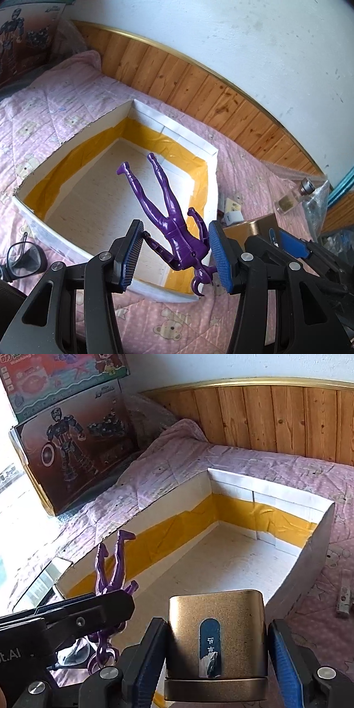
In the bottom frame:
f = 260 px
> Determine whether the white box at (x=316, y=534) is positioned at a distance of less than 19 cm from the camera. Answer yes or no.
no
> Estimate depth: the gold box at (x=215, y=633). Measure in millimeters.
~103 mm
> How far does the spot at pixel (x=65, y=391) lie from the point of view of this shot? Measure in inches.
~28.2 in
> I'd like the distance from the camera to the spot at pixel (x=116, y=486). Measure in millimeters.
~773 mm
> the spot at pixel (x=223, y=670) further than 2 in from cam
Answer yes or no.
yes
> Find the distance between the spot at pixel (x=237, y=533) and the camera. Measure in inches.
~17.8 in
